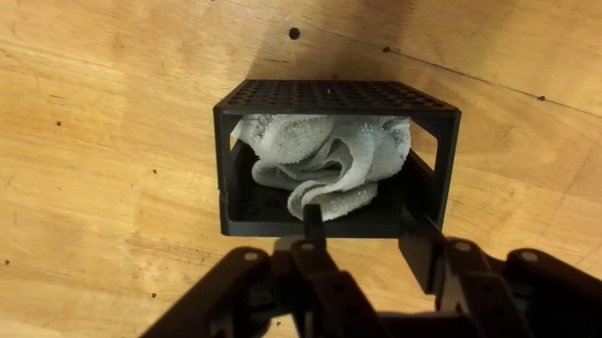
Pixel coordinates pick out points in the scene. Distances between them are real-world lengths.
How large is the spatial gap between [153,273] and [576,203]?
432mm

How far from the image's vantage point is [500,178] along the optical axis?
36.4 centimetres

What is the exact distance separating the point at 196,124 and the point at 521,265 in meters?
0.287

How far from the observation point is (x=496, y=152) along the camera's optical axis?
355 millimetres

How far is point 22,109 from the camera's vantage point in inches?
13.21

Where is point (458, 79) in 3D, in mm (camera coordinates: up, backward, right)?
(78, -331, 136)

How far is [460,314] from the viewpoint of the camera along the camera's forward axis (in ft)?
0.317

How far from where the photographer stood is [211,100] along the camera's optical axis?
0.335m

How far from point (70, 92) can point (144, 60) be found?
0.245 feet

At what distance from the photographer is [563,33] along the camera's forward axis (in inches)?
12.55

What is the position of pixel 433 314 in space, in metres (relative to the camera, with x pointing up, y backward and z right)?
(-0.038, -0.097, 0.034)

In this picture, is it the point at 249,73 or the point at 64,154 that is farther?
the point at 64,154

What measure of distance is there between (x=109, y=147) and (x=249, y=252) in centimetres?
28.4

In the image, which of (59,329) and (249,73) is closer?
(249,73)

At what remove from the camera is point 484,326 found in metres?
0.082

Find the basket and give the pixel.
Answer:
(334, 96)

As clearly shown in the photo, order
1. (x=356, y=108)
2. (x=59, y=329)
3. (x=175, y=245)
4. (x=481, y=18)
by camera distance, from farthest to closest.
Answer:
1. (x=59, y=329)
2. (x=175, y=245)
3. (x=481, y=18)
4. (x=356, y=108)

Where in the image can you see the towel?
(318, 167)

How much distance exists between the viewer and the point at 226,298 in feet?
0.321
